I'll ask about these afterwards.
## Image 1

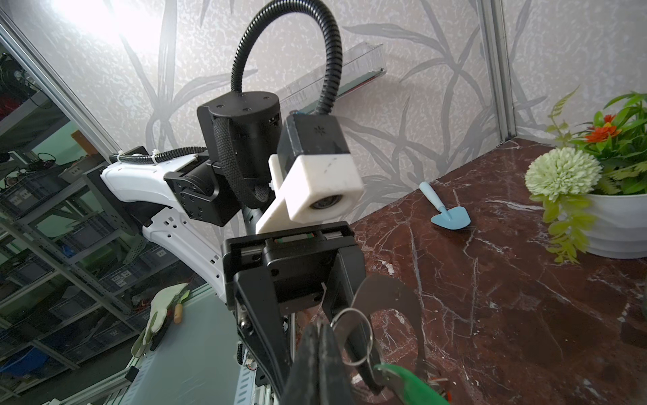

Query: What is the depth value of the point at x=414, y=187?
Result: 75.4 centimeters.
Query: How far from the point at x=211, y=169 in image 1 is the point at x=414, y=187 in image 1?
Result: 68.5 centimeters.
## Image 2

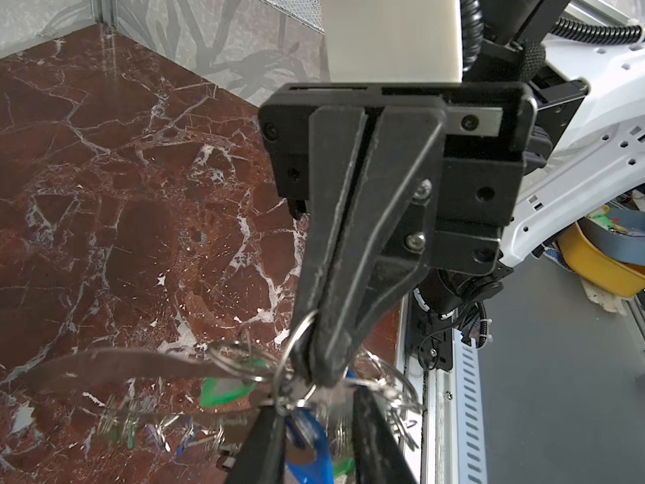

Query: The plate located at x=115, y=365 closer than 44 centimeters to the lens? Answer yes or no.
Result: Yes.
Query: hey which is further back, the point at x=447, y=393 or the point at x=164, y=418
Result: The point at x=447, y=393.
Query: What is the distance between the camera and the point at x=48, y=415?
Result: 29.4 centimeters.
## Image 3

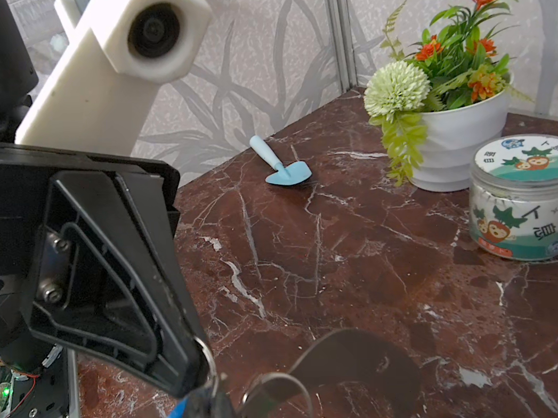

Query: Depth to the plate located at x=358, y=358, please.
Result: 36.3 centimeters.
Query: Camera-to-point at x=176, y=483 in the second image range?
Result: 30.3 centimeters.
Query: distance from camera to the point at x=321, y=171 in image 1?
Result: 10.1 centimeters.
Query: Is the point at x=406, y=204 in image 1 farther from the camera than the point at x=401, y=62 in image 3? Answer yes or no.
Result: Yes.
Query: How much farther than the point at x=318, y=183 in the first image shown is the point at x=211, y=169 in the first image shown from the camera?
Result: 12.4 centimeters.
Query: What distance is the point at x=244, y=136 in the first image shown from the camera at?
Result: 17.6 centimeters.
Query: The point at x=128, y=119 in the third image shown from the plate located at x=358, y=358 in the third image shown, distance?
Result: 30.5 centimeters.
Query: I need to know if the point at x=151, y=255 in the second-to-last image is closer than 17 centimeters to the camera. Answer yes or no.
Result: No.
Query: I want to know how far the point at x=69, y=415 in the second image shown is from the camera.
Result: 30.0 centimeters.
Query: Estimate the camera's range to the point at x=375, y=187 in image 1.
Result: 74.8 centimeters.
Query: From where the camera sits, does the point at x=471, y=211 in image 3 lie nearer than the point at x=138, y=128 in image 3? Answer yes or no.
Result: No.
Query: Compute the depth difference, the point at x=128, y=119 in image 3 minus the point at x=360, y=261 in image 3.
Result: -31.1 centimeters.
